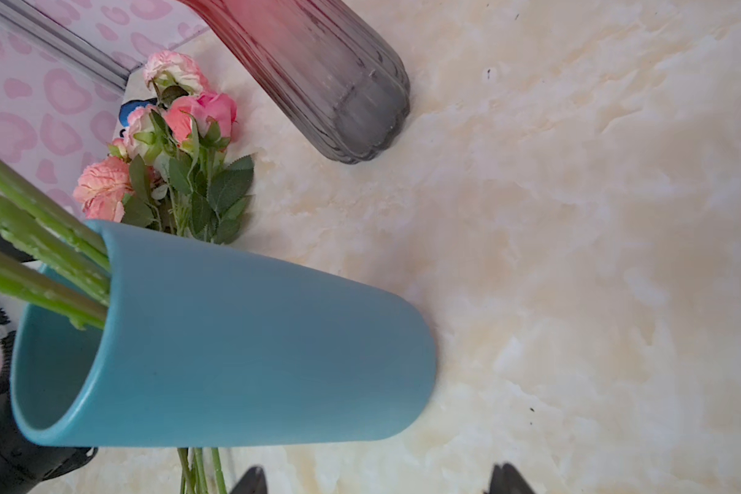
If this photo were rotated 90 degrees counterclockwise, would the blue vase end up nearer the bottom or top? bottom
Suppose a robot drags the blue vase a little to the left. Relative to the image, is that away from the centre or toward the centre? away from the centre
